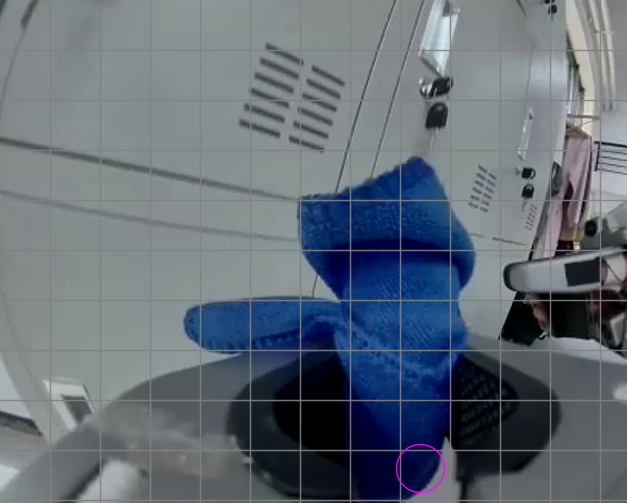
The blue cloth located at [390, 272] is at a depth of 8.2cm.
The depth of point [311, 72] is 14.4cm.
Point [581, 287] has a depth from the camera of 9.2cm.
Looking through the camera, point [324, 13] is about 12.5cm away.
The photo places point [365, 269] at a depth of 8.7cm.
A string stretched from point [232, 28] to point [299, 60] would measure 5.3cm.
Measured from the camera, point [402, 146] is 20.0cm away.
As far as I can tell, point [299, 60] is 13.8cm from the camera.
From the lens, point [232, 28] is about 11.4cm away.
